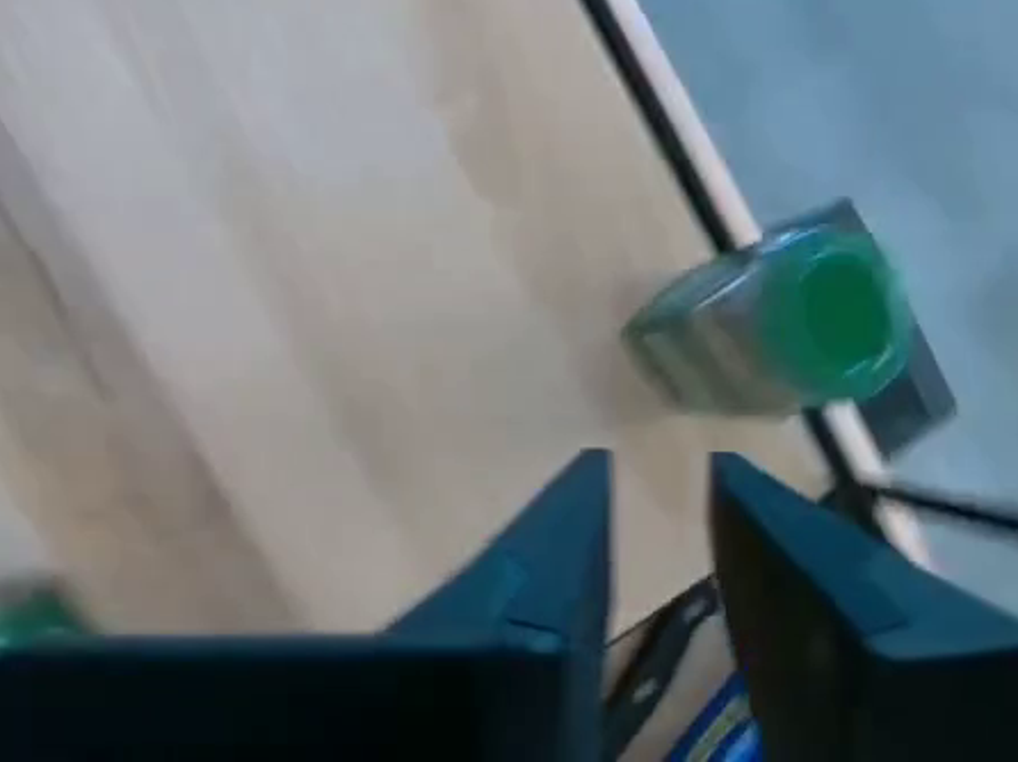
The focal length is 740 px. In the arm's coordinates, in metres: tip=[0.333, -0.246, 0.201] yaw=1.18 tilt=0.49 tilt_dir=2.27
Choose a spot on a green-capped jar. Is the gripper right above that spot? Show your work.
Green-capped jar: at (786, 334)
Spot straight below the gripper: (516, 436)
Gap right in the picture ≈ 0.050 m
Gap up in the picture ≈ 0.028 m
Picture right, in the arm's axes = (cos(yaw), sin(yaw)) = (cos(1.18), sin(1.18)) = (0.381, 0.925)
Picture up, in the arm's axes = (-sin(yaw), cos(yaw)) = (-0.925, 0.381)
Move = gap right × picture right + gap up × picture up = 0.050 × (0.381, 0.925) + 0.028 × (-0.925, 0.381) = (-0.007, 0.057) m
New position = tip + move = (0.333, -0.246) + (-0.007, 0.057) = (0.326, -0.189) m
Distance to move = √((-0.007)² + 0.057²) = 0.057 m
Lined up (within 0.02 m)? 0.057 ≥ 0.02, so no
